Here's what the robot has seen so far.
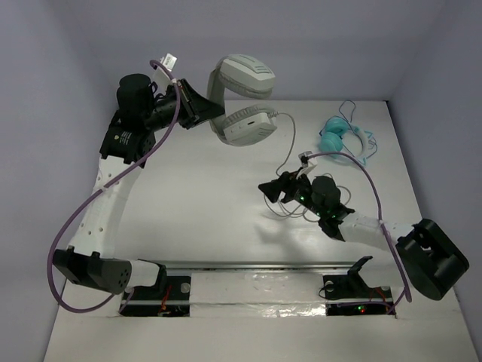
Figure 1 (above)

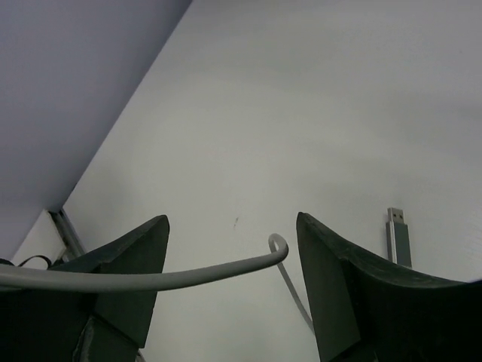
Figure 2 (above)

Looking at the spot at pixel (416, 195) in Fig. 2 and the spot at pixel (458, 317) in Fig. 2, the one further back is the spot at pixel (416, 195) in Fig. 2.
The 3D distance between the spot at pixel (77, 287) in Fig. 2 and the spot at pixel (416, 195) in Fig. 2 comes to 245mm.
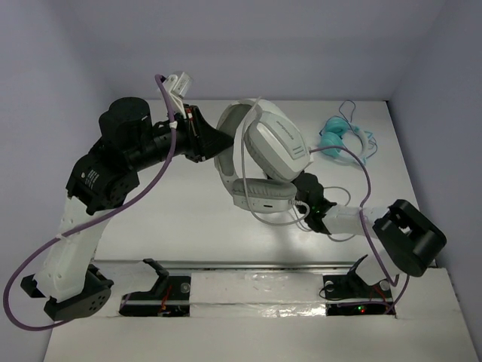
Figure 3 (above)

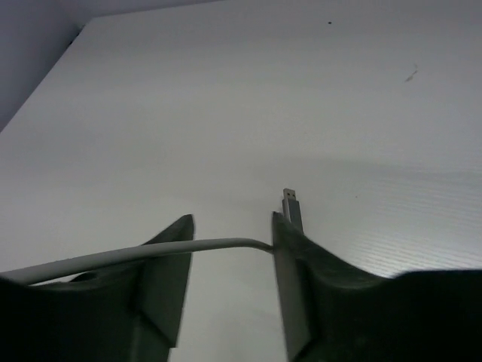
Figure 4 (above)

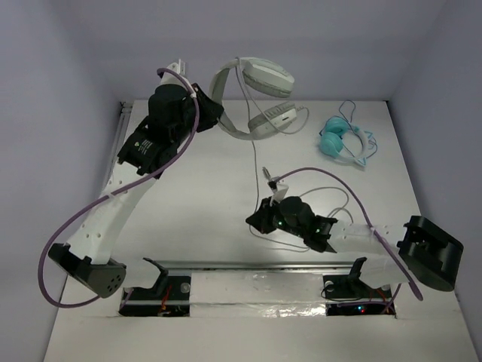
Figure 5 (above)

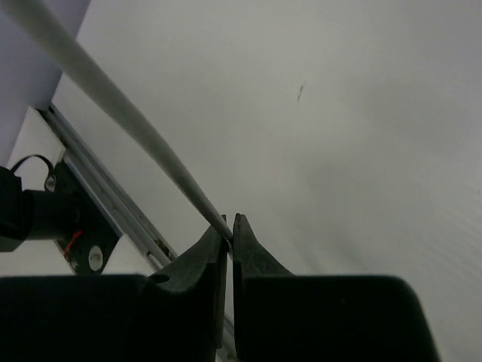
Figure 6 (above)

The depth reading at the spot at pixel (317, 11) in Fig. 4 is 420mm.
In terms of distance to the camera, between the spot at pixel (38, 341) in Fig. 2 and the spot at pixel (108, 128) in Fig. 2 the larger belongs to the spot at pixel (108, 128) in Fig. 2.
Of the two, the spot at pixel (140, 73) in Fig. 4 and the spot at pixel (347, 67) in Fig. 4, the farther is the spot at pixel (140, 73) in Fig. 4.
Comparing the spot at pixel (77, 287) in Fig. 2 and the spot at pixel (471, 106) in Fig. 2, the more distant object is the spot at pixel (471, 106) in Fig. 2.
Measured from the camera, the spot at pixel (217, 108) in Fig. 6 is 284mm away.
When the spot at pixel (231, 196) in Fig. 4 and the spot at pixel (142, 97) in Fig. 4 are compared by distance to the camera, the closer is the spot at pixel (231, 196) in Fig. 4.
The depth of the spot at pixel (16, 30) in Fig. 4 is 595mm.
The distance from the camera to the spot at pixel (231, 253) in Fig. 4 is 279mm.
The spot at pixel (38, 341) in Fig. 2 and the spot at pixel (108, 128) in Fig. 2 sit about 703mm from each other.
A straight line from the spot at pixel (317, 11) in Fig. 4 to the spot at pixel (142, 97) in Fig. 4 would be 285mm long.
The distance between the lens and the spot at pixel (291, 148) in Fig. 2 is 327mm.
